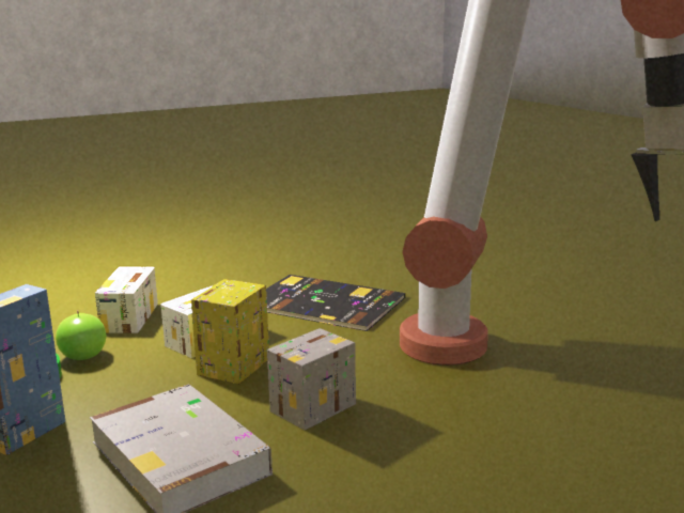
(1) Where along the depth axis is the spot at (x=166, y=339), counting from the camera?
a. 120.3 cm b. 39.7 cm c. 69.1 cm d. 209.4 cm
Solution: a
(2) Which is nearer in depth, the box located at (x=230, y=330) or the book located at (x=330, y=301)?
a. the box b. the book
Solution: a
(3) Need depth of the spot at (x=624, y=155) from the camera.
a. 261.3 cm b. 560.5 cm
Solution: a
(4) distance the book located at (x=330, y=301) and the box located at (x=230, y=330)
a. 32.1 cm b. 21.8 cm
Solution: a
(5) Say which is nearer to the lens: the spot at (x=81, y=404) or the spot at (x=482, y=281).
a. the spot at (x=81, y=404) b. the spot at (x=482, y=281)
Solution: a
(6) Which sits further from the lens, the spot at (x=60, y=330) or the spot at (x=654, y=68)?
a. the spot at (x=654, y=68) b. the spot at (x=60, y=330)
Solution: b
